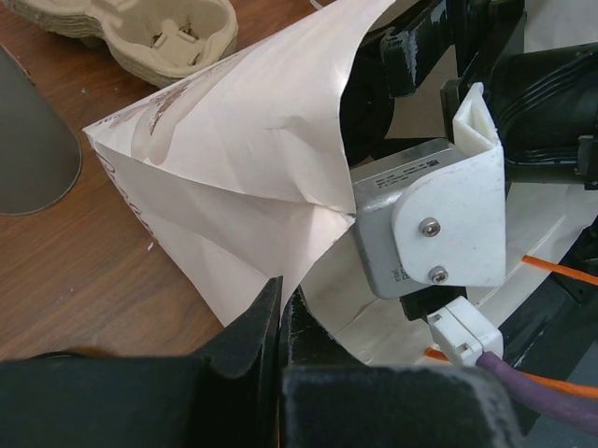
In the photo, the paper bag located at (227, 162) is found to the left of the gripper.
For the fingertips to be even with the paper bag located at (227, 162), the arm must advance 0.023m.
